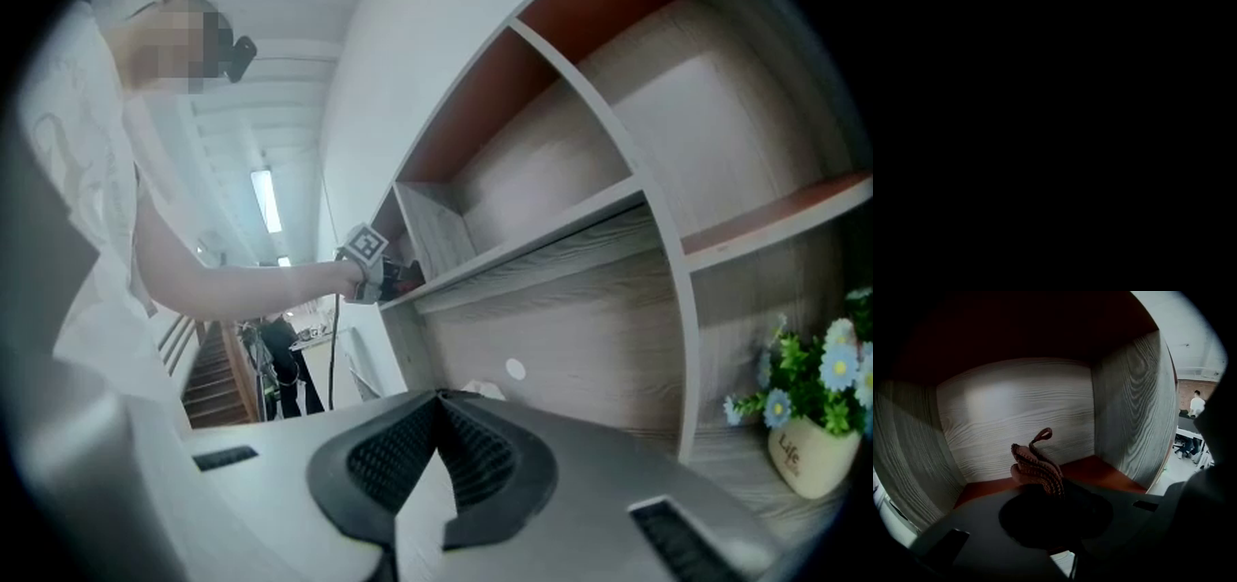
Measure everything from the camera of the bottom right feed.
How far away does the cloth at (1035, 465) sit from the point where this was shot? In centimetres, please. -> I'd say 8.4 cm.
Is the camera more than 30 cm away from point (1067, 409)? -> No
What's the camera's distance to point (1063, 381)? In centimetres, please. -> The camera is 13.2 cm from point (1063, 381).
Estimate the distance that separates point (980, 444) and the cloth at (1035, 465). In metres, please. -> Straight line: 0.110 m.
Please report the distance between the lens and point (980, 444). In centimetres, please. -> Maybe 11.5 cm.
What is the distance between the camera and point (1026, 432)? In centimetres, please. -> That's 13.5 cm.
